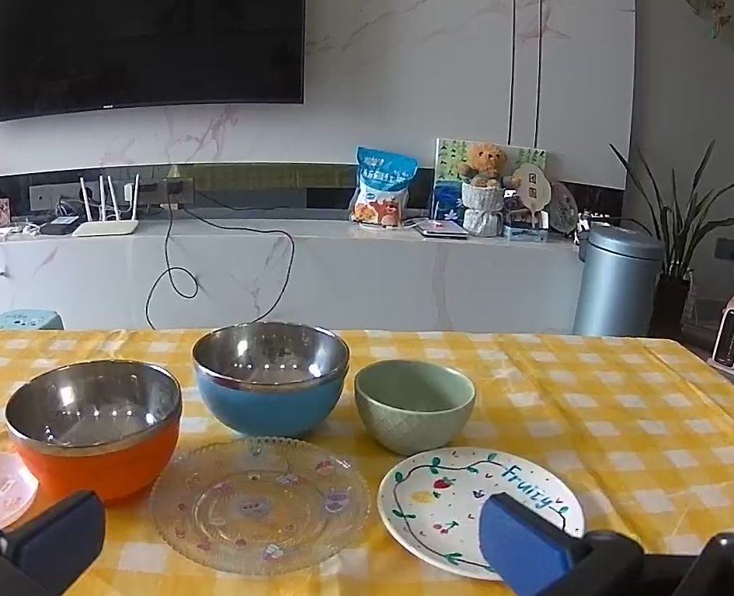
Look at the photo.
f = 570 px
Question: Estimate the camera's range to the blue bowl. (Unit: cm)
Not visible? Then just say missing.
Answer: 40.8

Question: For the log: distance between point x=355, y=182 and the checked table seen at x=575, y=379 (cm)? Not visible? Then just say missing.
Answer: 140.2

Question: Please report the distance between the lens and the white plate. (Unit: cm)
Not visible? Then just say missing.
Answer: 40.0

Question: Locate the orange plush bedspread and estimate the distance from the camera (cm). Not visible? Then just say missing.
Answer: missing

